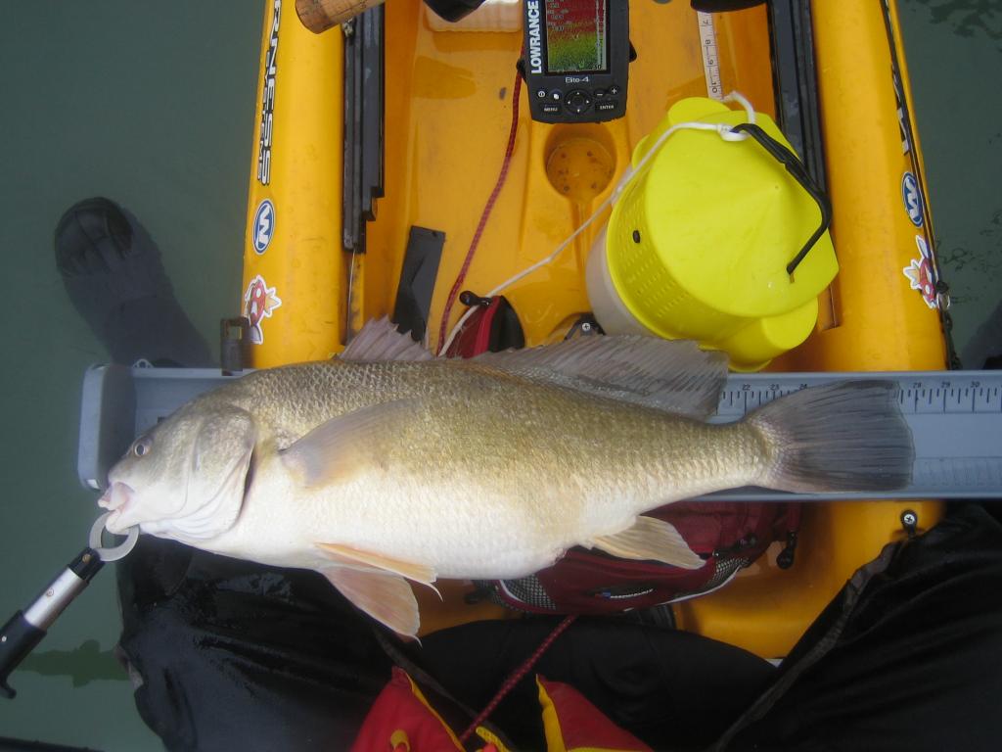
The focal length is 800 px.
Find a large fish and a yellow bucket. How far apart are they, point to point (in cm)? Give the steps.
Large fish: pixel (484, 459), depth ≈ 64.3 cm
Yellow bucket: pixel (712, 244), depth ≈ 65.5 cm
Difference in the image plane ≈ 25.7 cm
Depth difference = 65.5 - 64.3 = 1.2 cm
Straight-line distance = √(difference in the image plane² + depth difference²) = √(25.7² + 1.2²) = 25.7 cm
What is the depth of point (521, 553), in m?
0.654
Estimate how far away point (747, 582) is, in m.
0.928
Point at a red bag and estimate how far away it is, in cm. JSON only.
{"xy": [609, 572], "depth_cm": 75.7}
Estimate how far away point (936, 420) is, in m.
0.757
